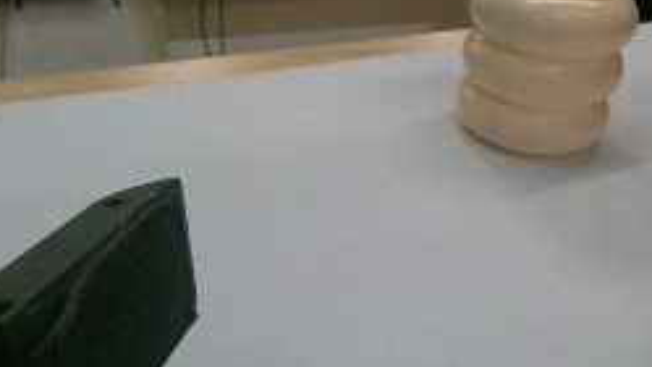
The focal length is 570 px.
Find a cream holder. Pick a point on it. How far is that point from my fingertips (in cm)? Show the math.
Where the fingertips would meet: pixel (462, 199), depth: about 11.2 cm
Cream holder: pixel (556, 19), depth: about 31.6 cm
Forward = object depth - fingertip depth = 31.6 - 11.2 = 20.4 cm
Right of the fingertips: about 7.1 cm
Down from the fingertips: about -9.6 cm
Distance = sqrt(forward^2 + right^2 + down^2) = sqrt(20.4^2 + 7.1^2 + (-9.6)^2) = 23.6 cm
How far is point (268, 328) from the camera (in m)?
0.226
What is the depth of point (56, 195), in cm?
29.0
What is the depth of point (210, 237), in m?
0.271
